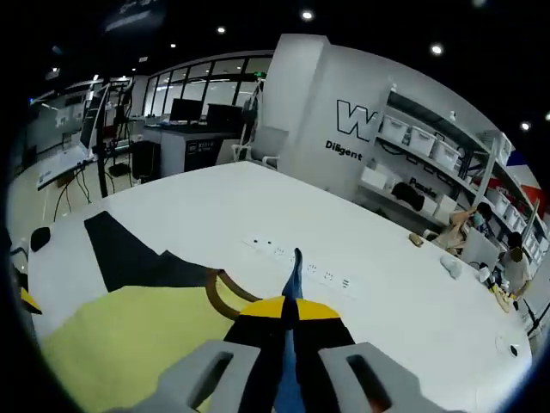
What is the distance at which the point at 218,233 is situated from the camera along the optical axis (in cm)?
41.0

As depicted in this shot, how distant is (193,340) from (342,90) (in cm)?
275.4

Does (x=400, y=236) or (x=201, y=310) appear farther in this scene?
(x=400, y=236)

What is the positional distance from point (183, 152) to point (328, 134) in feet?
6.155

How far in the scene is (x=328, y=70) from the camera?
75.23 inches

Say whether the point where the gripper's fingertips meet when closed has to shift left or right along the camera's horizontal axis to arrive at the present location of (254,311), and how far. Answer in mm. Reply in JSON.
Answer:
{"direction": "left", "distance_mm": 27}

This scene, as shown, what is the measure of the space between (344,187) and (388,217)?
2.449 feet

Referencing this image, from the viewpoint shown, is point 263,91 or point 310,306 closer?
point 310,306

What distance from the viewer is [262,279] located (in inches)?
12.94

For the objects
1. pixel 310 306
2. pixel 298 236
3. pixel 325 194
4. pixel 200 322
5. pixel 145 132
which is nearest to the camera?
pixel 310 306

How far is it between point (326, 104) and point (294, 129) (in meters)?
0.624

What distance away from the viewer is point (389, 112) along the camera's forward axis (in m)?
1.808

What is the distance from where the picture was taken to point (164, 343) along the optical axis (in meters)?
0.158

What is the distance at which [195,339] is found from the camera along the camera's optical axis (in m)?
0.184

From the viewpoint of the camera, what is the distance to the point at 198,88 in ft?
10.790

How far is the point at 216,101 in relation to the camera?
3249 millimetres

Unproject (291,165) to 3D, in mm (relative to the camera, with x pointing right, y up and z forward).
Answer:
(106, 736, 2612)

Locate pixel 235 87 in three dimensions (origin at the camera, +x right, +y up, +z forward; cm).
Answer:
(-103.6, 268.0, 300.2)

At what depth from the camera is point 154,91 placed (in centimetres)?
365.3

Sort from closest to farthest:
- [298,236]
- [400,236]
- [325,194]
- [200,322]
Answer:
[200,322]
[298,236]
[400,236]
[325,194]

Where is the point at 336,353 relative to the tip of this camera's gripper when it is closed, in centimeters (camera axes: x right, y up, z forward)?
(0.8, 0.4, -7.6)

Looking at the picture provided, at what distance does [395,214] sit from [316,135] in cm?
152.9

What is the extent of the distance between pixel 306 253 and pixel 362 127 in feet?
7.507

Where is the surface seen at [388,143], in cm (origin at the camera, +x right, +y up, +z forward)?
(121.8, 84.5, 175.0)

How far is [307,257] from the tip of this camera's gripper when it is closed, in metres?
0.300

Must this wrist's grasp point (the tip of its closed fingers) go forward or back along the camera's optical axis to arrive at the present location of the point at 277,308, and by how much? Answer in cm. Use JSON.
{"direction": "back", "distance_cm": 3.6}

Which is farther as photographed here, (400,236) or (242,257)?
(400,236)
